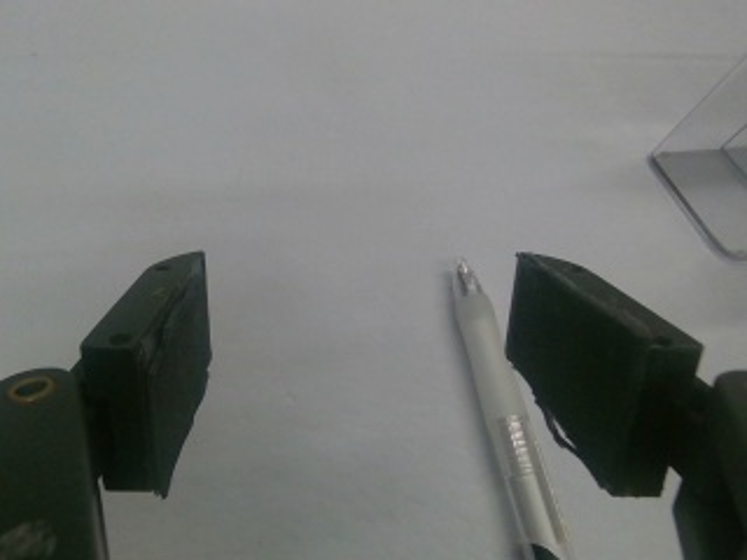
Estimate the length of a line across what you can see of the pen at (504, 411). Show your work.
Physical span: about 1.3 cm
Opposite edges: (483, 418), (523, 406)
Apparent span = sqrt((523 - 483)^2 + (418 - 406)^2) = 42 px
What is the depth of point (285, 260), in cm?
16.5
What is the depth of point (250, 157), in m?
0.19
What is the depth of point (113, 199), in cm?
16.7
